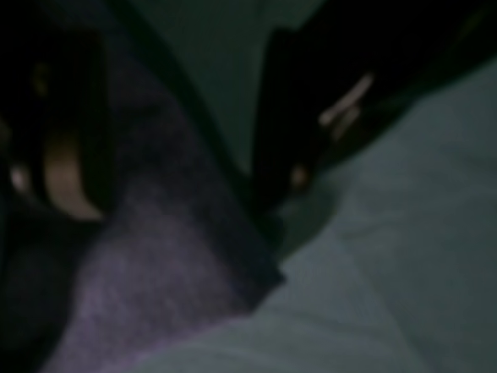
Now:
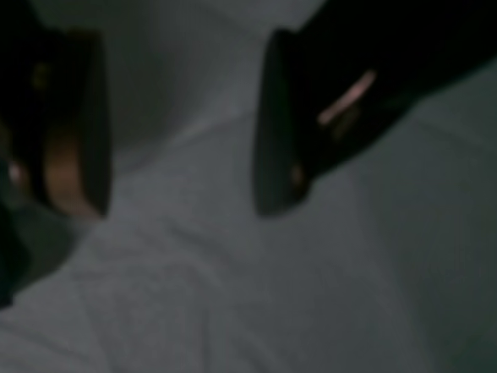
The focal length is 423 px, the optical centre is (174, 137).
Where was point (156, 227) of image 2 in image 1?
[444, 160]
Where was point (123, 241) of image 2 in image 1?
[396, 186]
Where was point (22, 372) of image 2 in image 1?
[300, 357]
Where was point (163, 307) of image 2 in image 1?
[479, 262]
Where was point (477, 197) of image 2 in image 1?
out of view
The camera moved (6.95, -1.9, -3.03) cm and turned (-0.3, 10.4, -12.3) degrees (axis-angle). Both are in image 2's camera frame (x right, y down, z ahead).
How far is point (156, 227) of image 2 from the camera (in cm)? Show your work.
In image 1: (444, 160)
Lens distortion: too large to triangulate
Depth ~ 20.2 cm
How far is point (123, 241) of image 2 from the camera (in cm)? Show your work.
In image 1: (396, 186)
Lens distortion: too large to triangulate
Depth ~ 20.5 cm
